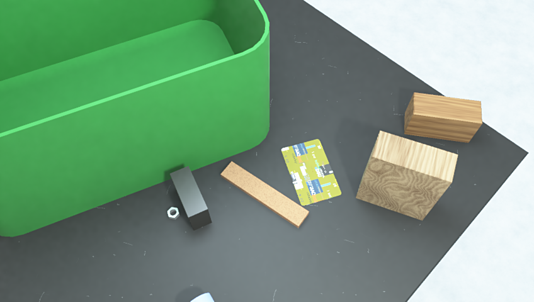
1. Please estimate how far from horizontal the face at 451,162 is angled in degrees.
1
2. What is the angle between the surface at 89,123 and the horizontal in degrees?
90
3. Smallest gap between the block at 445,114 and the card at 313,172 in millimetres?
113
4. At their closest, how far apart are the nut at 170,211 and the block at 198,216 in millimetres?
7
